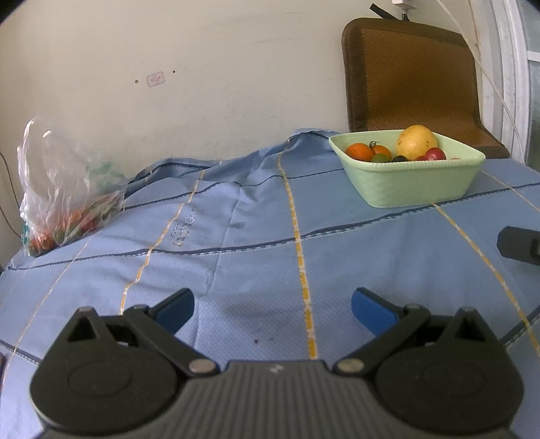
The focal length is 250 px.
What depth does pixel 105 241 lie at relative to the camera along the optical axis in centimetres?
28.9

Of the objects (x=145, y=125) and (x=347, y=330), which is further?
(x=145, y=125)

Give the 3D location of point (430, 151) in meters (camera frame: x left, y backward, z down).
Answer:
(-0.178, -0.242, -0.093)

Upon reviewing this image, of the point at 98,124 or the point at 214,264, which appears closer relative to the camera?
the point at 214,264

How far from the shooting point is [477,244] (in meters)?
0.17

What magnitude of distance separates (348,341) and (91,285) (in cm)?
25.3

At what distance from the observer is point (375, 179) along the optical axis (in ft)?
0.72

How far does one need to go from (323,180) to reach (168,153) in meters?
0.30

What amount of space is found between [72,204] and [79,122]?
0.19 metres

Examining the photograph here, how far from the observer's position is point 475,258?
156mm

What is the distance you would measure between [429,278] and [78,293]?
32.7 centimetres

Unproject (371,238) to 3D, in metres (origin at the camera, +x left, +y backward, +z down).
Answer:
(-0.081, -0.204, 0.006)

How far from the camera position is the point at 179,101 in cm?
38.8

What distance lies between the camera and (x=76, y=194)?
32.5cm

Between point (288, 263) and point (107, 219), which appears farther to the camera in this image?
point (107, 219)

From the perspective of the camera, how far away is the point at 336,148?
26.8cm

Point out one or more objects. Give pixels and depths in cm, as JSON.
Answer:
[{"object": "blue cloth", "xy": [257, 236], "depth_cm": 23.8}, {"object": "wall", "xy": [203, 68], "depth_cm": 36.0}]

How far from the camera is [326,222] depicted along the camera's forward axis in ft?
0.78
